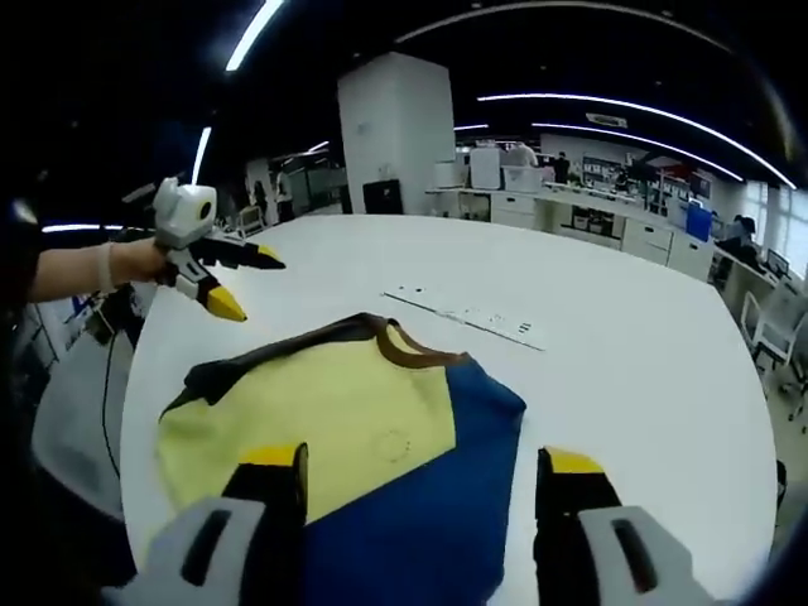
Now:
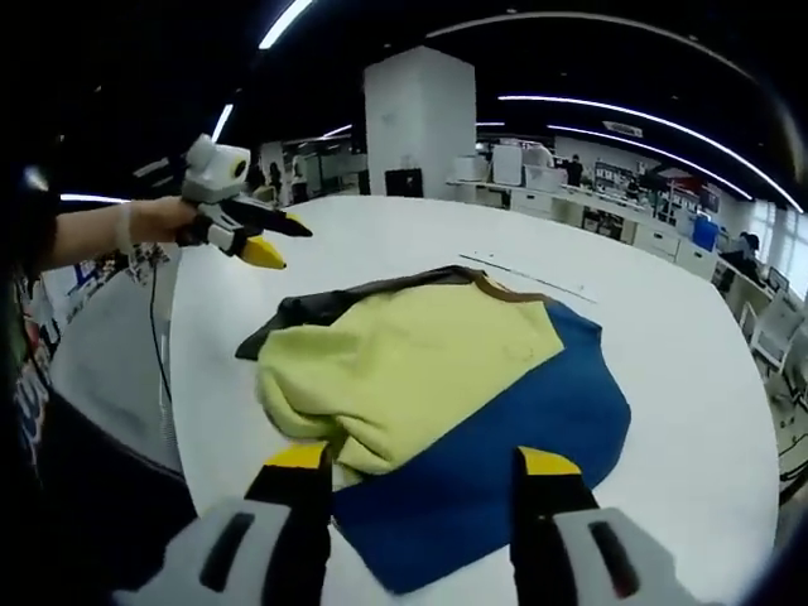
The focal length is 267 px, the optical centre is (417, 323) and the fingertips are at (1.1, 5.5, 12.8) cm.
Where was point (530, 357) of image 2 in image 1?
[402, 458]
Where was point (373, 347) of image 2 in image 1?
[241, 432]
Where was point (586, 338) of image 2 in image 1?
[496, 425]
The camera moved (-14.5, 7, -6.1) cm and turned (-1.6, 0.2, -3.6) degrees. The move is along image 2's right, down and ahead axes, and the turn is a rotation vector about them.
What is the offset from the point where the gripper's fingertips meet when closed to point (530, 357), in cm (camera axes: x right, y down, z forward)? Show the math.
Same point in image 1: (402, 458)
Lens distortion: too large to triangulate
Depth ≈ 26.7 cm
Right of the camera ≈ 12.2 cm
Down from the camera ≈ 3.7 cm
From the fingertips = (right, down, depth) - fingertips = (12.2, 3.7, 26.7) - (1.1, 5.5, 12.8) = (11.1, -1.8, 13.9) cm
Is that point where the fingertips would close? no
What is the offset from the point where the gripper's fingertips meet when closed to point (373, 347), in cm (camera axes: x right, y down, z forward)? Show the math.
Same point in image 1: (241, 432)
Lens distortion: too large to triangulate
Depth ≈ 28.3 cm
Right of the camera = (x - centre x) · depth / focal length = (373 - 417) · 28.3 / 267 = -4.7 cm
Down from the camera = (y - centre y) · depth / focal length = (347 - 323) · 28.3 / 267 = 2.5 cm
From the fingertips = (right, down, depth) - fingertips = (-4.7, 2.5, 28.3) - (1.1, 5.5, 12.8) = (-5.8, -3.0, 15.5) cm
Is that point where the fingertips would close? no
